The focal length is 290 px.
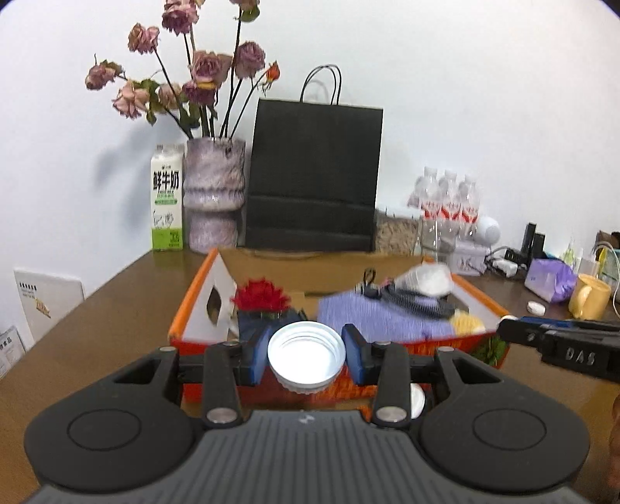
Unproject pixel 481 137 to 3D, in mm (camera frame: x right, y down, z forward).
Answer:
(469, -331, 632)

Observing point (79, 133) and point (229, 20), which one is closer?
point (229, 20)

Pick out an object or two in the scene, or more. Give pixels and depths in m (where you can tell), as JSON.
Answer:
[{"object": "vase", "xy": [214, 194], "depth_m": 0.540}, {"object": "white lid", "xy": [306, 355], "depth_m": 0.130}, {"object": "orange box", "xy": [407, 347]}, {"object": "brown table", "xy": [116, 310], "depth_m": 0.335}, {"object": "milk carton", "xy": [167, 198], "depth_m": 0.562}, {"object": "black paper bag", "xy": [316, 178], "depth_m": 0.555}]

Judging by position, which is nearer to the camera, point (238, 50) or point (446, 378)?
point (446, 378)

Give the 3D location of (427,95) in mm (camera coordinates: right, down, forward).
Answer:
(300, -412, 597)

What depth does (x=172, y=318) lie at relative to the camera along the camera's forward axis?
34.1 centimetres

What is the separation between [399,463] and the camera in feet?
0.14

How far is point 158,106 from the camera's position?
44.7cm

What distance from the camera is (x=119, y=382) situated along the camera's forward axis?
0.07 meters

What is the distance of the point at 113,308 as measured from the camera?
33.6 cm

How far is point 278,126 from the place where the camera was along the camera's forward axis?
1.722ft

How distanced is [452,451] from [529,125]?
0.97m

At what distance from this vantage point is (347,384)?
0.22m

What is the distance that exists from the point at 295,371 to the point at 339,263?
1.028 feet

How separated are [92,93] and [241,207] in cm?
59.8

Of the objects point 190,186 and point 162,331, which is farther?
point 190,186

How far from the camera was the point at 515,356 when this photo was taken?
0.30 m

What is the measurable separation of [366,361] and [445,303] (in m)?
0.24
